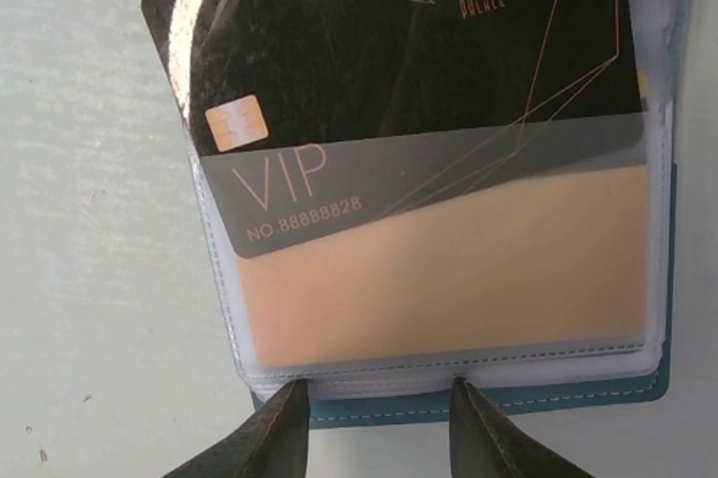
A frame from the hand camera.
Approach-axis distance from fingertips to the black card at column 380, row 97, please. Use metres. Around 0.03 m.
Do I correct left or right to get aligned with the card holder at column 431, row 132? Right.
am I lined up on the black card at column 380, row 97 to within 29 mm No.
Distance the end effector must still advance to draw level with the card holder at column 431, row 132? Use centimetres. Around 2 cm.
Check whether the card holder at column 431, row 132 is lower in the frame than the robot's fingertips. No.
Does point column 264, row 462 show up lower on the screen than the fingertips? Yes.
